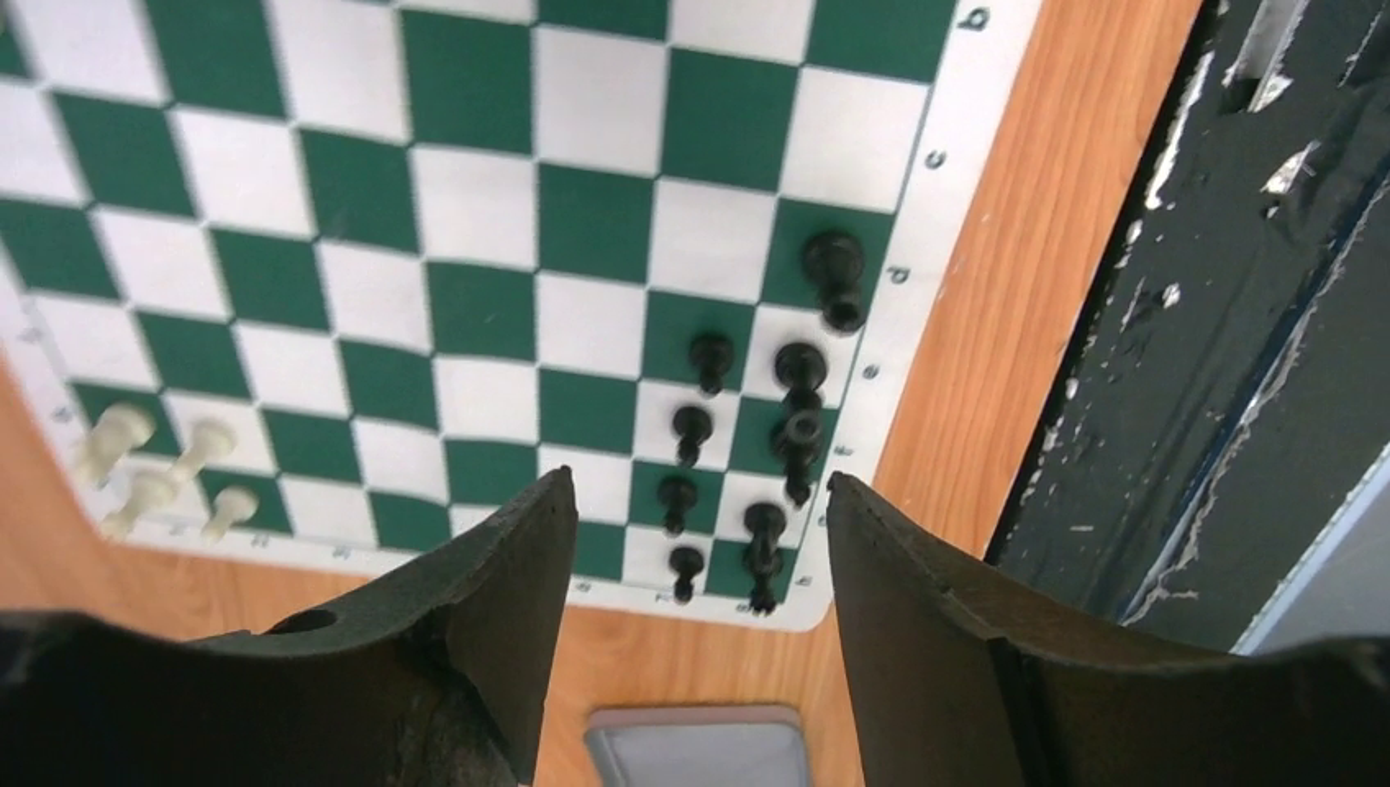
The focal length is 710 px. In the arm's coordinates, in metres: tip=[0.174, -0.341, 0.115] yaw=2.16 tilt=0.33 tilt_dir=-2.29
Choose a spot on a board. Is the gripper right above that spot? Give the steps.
Board: at (389, 222)
Where the gripper would land: (730, 288)
Gap right in the image ≈ -0.111 m
Gap up in the image ≈ 0.020 m
Image right, in the arm's axes = (cos(yaw), sin(yaw)) = (cos(2.16), sin(2.16)) = (-0.556, 0.831)
Image up, in the arm's axes = (-sin(yaw), cos(yaw)) = (-0.831, -0.556)
Move = gap right × image right + gap up × image up = -0.111 × (-0.556, 0.831) + 0.020 × (-0.831, -0.556) = (0.045, -0.103) m
Goal = tip + move = (0.174, -0.341) + (0.045, -0.103) = (0.219, -0.444) m
Distance to move = √(0.045² + (-0.103)²) = 0.112 m
Lined up (within 0.02 m)? 0.112 ≥ 0.02, so no
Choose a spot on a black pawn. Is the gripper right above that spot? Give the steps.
Black pawn: at (692, 425)
Where the gripper would land: (730, 288)
Gap right in the image ≈ -0.013 m
Gap up in the image ≈ -0.054 m
Image right, in the arm's axes = (cos(yaw), sin(yaw)) = (cos(2.16), sin(2.16)) = (-0.556, 0.831)
Image up, in the arm's axes = (-sin(yaw), cos(yaw)) = (-0.831, -0.556)
Move = gap right × image right + gap up × image up = -0.013 × (-0.556, 0.831) + (-0.054) × (-0.831, -0.556) = (0.052, 0.019) m
Goal = tip + move = (0.174, -0.341) + (0.052, 0.019) = (0.226, -0.322) m
Distance to move = √(0.052² + 0.019²) = 0.055 m
Lined up (within 0.02 m)? 0.055 ≥ 0.02, so no
